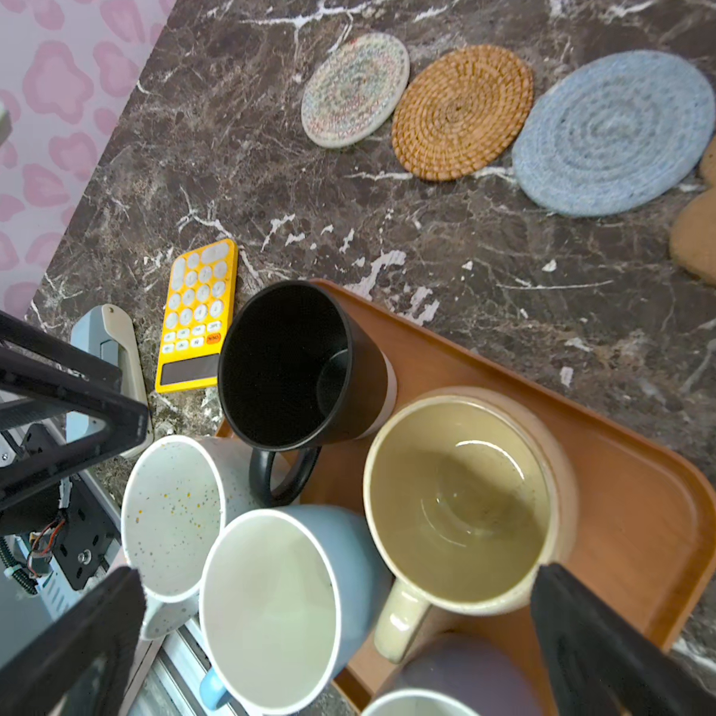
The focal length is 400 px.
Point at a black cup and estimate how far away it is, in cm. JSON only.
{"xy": [308, 383], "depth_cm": 30.4}
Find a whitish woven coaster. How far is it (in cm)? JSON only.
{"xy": [356, 88], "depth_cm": 36.3}
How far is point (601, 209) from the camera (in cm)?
25.1
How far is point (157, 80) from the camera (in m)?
0.54
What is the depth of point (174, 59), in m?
0.52
